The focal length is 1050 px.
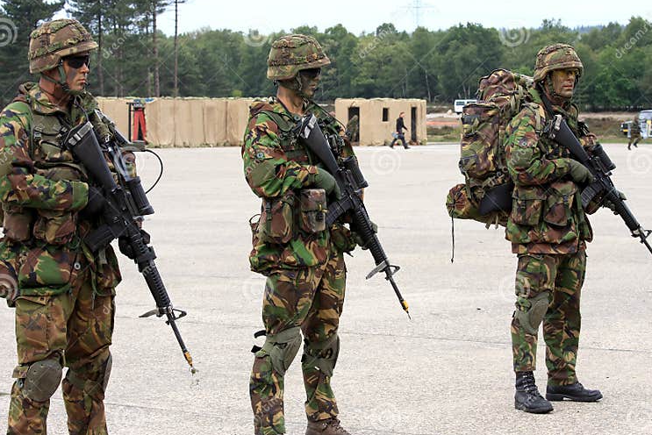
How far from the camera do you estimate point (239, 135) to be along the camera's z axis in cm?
4542

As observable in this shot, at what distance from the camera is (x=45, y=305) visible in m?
4.35

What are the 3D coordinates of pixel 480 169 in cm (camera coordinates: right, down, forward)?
(88, -27, 599)

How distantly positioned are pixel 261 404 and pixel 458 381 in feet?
6.11

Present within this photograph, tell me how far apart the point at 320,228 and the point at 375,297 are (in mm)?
4279

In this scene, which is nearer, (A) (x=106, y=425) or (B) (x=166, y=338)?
(A) (x=106, y=425)

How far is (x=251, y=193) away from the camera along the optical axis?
1871cm

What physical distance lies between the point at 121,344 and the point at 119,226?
2984 millimetres

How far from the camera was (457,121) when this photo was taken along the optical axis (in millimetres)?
68835

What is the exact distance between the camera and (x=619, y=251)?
1182 cm

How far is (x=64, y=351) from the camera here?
456 cm

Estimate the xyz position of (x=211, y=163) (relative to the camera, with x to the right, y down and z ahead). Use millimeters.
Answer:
(-3246, -1536, 29720)

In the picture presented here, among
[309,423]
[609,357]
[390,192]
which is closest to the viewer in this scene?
[309,423]

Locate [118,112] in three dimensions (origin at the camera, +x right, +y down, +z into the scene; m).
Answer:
(-8.24, -4.15, 41.37)

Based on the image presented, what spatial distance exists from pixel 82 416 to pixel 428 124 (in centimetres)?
6416

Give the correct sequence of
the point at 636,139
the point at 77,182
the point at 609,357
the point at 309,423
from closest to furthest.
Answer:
the point at 77,182 < the point at 309,423 < the point at 609,357 < the point at 636,139

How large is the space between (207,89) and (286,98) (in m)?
71.7

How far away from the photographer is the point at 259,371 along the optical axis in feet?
16.0

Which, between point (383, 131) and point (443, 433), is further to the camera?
point (383, 131)

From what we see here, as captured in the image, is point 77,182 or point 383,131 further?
point 383,131

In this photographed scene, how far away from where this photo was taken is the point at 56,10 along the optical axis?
55740mm

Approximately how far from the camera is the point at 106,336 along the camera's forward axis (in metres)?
4.62

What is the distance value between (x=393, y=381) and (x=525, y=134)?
5.62 ft
